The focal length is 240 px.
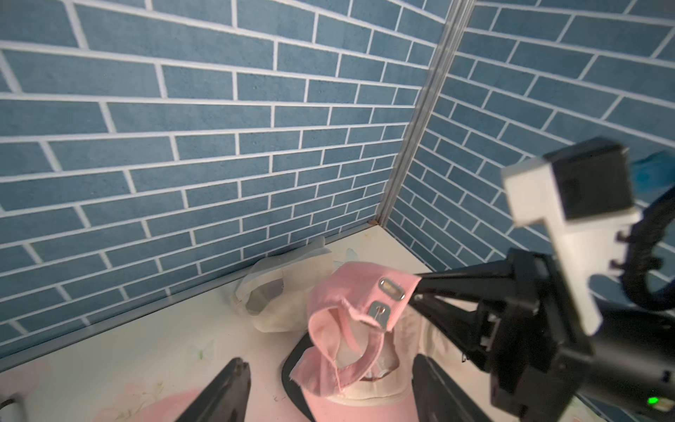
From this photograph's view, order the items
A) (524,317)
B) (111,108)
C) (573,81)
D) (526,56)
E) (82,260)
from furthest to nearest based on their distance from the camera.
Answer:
(526,56)
(573,81)
(82,260)
(111,108)
(524,317)

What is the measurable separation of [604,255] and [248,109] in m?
0.415

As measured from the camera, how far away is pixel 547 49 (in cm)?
44.4

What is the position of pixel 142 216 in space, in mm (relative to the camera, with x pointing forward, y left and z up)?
(358, 284, 14)

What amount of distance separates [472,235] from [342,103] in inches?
17.95

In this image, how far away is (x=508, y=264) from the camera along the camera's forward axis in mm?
175

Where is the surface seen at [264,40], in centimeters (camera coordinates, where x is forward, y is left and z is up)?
(33.4, 9.3, 24.6)

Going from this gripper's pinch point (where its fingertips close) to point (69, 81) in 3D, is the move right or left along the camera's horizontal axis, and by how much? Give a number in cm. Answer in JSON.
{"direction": "left", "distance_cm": 26.2}

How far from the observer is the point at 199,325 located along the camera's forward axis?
1.448ft

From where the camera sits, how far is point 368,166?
0.655 meters

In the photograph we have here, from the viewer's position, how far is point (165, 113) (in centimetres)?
30.5

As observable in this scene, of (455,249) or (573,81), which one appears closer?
(573,81)

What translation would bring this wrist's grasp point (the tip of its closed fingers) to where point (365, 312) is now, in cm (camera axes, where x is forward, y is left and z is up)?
(6.9, -2.4, -0.6)

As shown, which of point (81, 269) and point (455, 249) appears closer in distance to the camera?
point (81, 269)

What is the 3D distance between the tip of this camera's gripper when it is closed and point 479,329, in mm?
127

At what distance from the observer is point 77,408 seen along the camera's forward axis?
0.324 m

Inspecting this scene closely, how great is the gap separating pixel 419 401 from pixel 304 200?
0.518 meters

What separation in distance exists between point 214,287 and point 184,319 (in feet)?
0.267

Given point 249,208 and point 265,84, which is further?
point 249,208

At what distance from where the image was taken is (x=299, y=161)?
50.1cm

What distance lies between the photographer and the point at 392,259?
0.680 meters

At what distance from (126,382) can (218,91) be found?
42.6 centimetres

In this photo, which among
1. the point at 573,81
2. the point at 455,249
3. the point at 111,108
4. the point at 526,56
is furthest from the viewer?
the point at 455,249

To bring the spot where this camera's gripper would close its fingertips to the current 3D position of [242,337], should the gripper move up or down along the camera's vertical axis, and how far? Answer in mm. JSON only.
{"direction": "down", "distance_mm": 144}

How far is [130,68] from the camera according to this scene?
26.3cm

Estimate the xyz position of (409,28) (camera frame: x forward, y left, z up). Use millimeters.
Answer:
(476, -162, 374)

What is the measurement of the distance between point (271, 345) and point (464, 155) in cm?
60.0
